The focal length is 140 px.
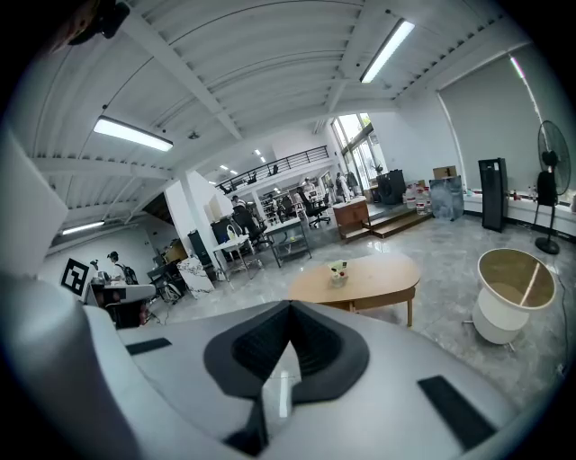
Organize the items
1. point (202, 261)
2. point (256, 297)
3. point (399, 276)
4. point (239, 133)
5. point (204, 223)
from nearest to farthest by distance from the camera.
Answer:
point (399, 276), point (256, 297), point (239, 133), point (204, 223), point (202, 261)

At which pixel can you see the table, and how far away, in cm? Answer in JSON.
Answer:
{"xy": [369, 278], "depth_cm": 85.3}

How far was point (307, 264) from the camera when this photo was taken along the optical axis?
2.37 meters

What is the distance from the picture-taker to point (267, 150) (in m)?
5.81

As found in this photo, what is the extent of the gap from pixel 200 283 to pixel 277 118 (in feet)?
12.15

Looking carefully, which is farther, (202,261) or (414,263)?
(202,261)

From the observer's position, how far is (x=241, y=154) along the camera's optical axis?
19.173 ft

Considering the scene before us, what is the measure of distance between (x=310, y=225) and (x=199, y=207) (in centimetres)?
284.0

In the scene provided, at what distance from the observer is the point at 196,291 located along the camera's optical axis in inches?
90.98

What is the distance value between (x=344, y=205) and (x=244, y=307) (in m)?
2.40

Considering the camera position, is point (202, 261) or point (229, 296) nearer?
point (229, 296)

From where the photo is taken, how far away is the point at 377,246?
6.802ft

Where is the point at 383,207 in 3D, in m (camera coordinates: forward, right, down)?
(3.091, 2.410, -0.642)

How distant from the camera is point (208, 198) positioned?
14.715ft

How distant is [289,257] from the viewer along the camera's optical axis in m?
2.96

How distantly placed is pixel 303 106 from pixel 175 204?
3.87m

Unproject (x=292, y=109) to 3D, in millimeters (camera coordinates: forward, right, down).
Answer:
(2139, 42, -2453)

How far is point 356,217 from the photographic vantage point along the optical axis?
2.44 m
